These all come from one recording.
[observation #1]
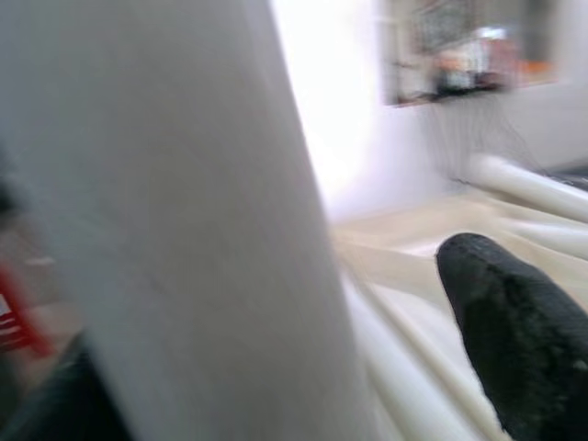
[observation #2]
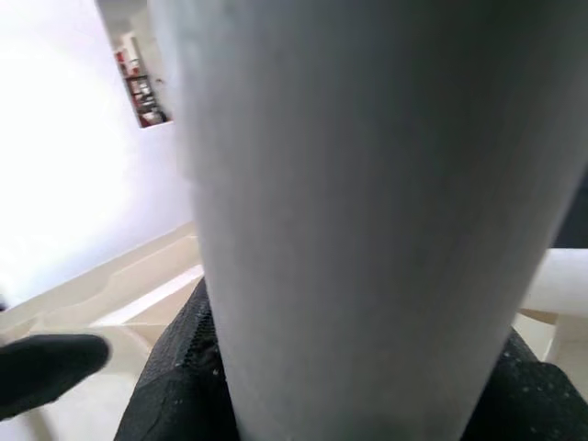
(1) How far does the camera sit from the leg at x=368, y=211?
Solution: Maybe 5.2 cm.
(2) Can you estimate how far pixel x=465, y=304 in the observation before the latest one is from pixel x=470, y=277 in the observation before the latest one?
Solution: Somewhere around 0.6 cm.
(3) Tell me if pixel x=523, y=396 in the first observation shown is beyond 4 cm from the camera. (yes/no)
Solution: yes
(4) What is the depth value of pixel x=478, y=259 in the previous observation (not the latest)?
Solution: Estimated at 7.9 cm.
